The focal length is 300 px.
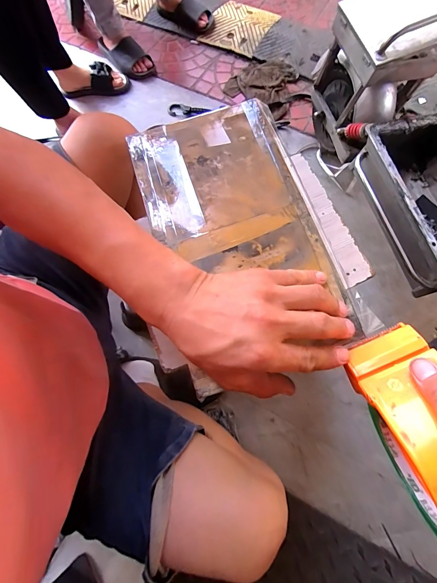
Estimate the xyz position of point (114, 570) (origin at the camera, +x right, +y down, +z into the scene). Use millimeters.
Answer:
(-198, 526, 689)

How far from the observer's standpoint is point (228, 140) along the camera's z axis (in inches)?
13.92

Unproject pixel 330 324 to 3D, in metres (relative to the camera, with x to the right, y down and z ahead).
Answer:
(0.098, 0.025, 0.264)

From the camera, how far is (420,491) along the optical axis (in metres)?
0.29

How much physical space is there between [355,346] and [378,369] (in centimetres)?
2.8

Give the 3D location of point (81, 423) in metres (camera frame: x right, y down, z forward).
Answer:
(-0.162, 0.152, 0.401)

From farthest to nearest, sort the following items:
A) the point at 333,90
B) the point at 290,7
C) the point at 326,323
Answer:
1. the point at 290,7
2. the point at 333,90
3. the point at 326,323

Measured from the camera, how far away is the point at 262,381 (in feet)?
0.94

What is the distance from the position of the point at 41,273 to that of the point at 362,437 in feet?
2.54

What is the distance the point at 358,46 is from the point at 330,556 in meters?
1.10

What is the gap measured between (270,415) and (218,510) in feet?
1.32

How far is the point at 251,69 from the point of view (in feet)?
3.20

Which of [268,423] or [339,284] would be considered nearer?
[339,284]

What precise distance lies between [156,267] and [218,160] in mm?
166

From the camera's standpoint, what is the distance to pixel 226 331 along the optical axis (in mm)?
258

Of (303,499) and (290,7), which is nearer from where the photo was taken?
(303,499)

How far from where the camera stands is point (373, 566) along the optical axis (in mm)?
714

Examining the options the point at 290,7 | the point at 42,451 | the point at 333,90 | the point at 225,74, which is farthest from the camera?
the point at 290,7

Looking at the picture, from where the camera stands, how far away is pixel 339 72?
701 millimetres

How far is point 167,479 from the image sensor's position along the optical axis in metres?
0.44

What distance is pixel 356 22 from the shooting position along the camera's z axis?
56.9cm

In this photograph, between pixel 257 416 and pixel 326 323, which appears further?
pixel 257 416

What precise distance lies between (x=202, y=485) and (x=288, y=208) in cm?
36.5
